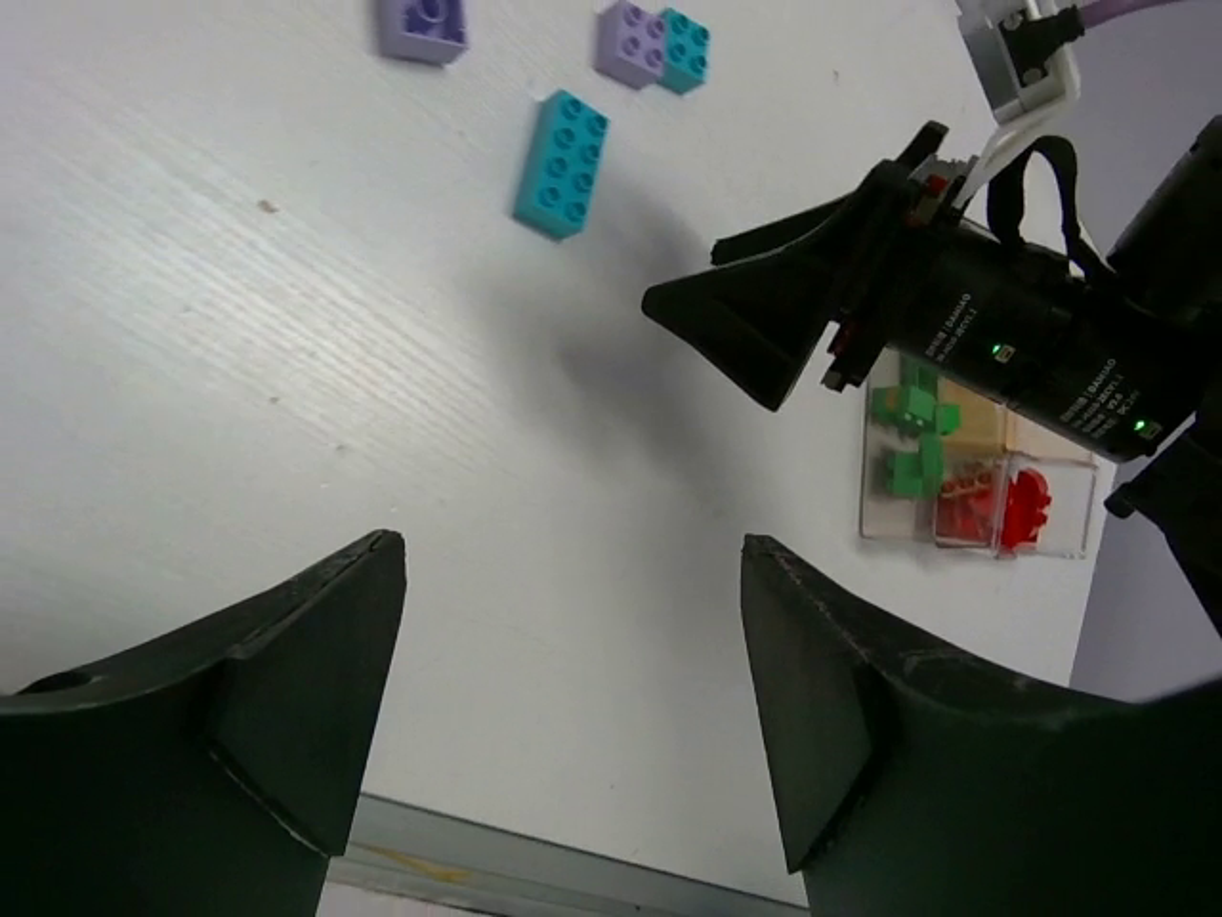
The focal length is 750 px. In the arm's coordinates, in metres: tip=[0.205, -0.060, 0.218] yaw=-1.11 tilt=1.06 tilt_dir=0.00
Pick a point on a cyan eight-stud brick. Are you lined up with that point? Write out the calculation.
Cyan eight-stud brick: at (564, 161)
Going straight down, the gripper lands at: (277, 510)
Offset right in the image ≈ 0.124 m
Offset up in the image ≈ 0.169 m
Image right, in the arm's axes = (cos(yaw), sin(yaw)) = (cos(-1.11), sin(-1.11)) = (0.445, -0.896)
Image up, in the arm's axes = (-sin(yaw), cos(yaw)) = (0.896, 0.445)
Move = offset right × image right + offset up × image up = 0.124 × (0.445, -0.896) + 0.169 × (0.896, 0.445) = (0.207, -0.036) m
Target = tip + move = (0.205, -0.060) + (0.207, -0.036) = (0.412, -0.096) m
Distance to move = √(0.207² + (-0.036)²) = 0.210 m
Lined up (within 0.02 m)? 0.210 ≥ 0.02, so no
